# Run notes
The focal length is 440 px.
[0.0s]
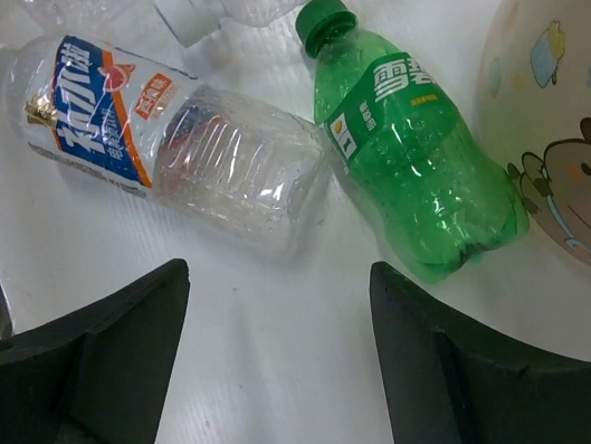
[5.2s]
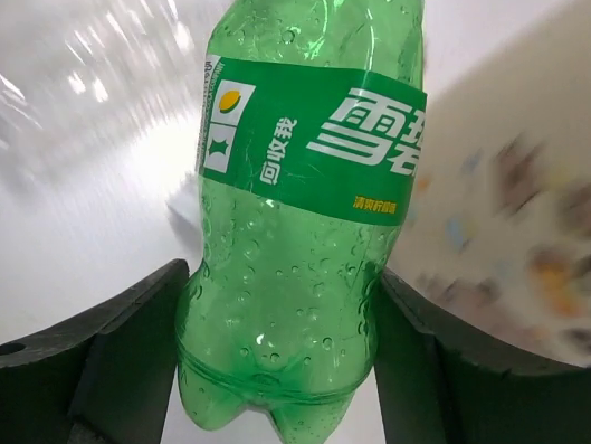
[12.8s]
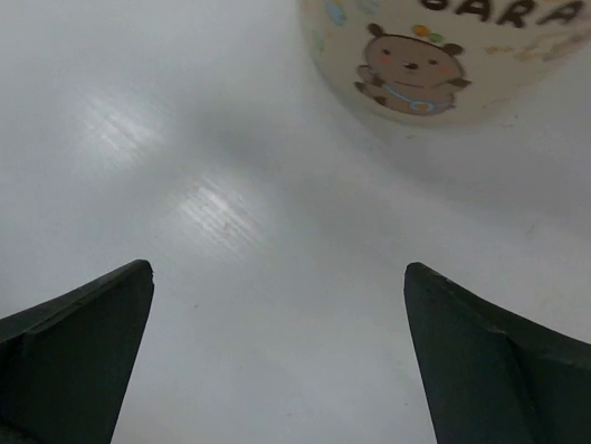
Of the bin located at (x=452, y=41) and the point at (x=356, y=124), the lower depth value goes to the bin located at (x=452, y=41).
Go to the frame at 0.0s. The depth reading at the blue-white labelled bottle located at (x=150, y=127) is 19.5 centimetres.
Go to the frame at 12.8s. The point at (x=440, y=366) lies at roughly 11.3 centimetres from the camera.
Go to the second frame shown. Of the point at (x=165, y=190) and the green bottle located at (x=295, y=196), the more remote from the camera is the point at (x=165, y=190).
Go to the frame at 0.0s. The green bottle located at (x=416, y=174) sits 19.1 centimetres from the camera.
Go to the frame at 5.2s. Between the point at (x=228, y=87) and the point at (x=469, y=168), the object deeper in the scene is the point at (x=469, y=168).
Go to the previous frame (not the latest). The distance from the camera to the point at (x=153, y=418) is 11.0 centimetres.
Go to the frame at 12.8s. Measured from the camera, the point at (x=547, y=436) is 6.6 centimetres away.
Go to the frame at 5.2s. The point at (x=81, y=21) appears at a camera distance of 29.0 centimetres.
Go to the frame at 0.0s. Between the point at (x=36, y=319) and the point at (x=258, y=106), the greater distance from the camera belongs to the point at (x=36, y=319).
